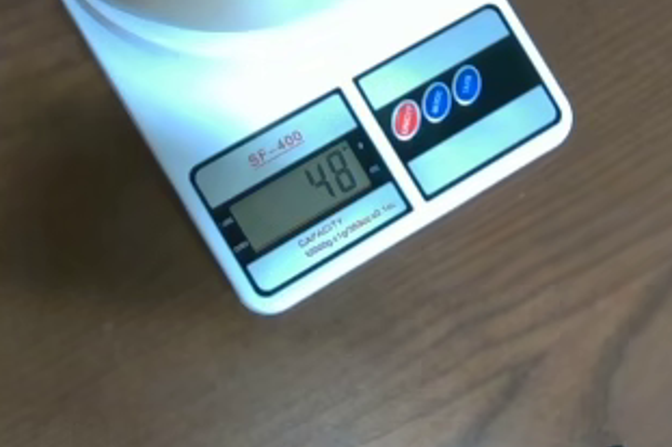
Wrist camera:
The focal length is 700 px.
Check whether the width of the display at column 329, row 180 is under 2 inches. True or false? true
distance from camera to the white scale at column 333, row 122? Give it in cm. The depth is 27.1 centimetres.
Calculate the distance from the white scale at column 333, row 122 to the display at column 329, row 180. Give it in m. ~0.023 metres
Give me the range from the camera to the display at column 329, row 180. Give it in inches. I'd estimate 10.6 inches.
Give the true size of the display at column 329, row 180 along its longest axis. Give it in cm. It comes to about 5.3 centimetres.
